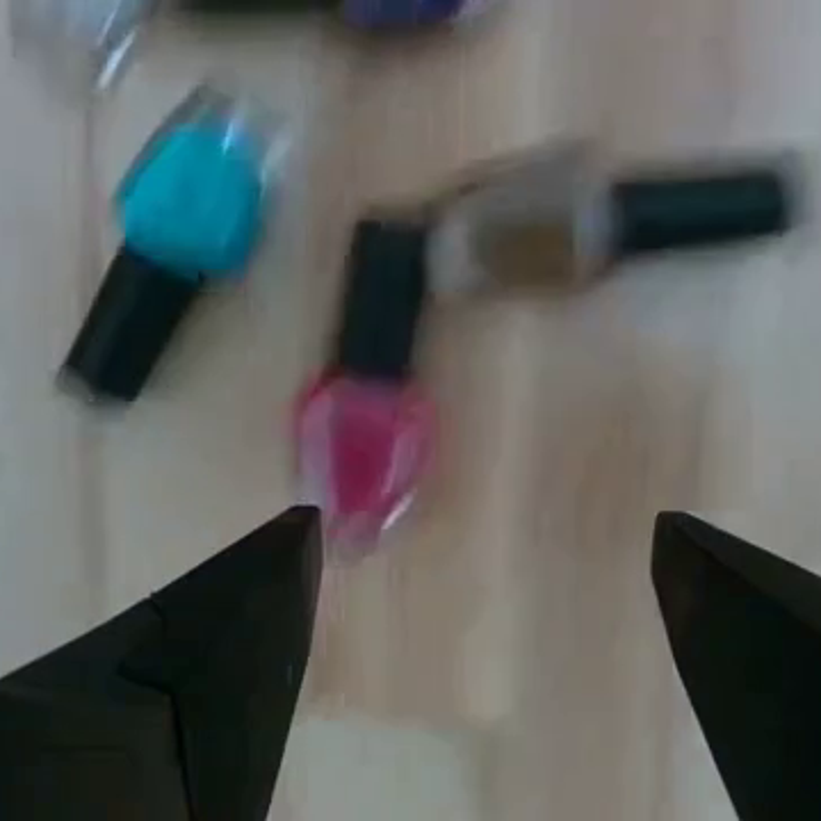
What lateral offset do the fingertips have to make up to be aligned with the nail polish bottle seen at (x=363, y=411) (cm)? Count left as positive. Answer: 2.0
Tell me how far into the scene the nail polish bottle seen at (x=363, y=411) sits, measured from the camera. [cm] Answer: 13.8
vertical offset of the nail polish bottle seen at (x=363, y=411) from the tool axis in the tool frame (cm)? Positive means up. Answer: 0.7
